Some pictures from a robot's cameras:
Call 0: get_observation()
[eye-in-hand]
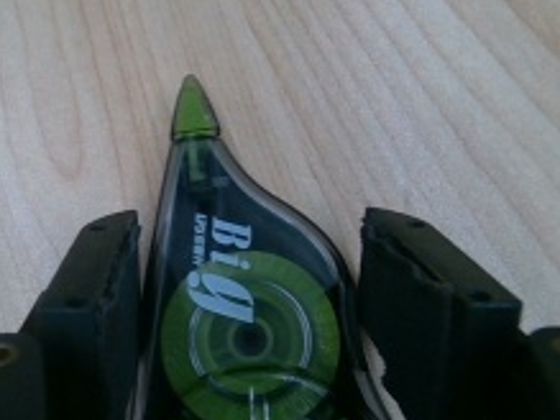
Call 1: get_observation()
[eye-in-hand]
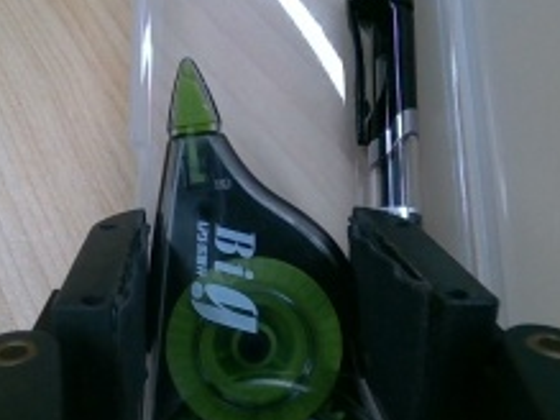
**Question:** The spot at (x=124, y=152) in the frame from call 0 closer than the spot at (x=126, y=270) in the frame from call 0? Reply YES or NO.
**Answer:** NO.

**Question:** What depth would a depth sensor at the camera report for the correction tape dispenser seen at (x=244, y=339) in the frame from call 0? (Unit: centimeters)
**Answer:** 8.3

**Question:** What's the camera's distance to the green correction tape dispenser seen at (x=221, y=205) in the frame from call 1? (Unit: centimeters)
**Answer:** 9.0

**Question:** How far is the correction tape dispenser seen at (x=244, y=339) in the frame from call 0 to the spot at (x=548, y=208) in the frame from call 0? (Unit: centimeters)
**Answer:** 7.3

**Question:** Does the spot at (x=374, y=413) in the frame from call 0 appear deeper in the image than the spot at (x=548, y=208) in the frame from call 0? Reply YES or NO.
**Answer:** NO.

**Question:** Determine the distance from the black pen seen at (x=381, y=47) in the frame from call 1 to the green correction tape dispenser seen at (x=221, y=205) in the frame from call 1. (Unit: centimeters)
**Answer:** 7.2

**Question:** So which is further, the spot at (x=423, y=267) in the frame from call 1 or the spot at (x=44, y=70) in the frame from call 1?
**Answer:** spot at (x=44, y=70) in the frame from call 1

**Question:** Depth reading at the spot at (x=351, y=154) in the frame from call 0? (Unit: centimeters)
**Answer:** 12.0

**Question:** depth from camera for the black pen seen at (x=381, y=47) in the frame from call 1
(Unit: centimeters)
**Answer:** 14.0

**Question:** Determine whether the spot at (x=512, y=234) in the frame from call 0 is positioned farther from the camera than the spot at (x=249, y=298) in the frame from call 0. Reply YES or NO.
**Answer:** YES.

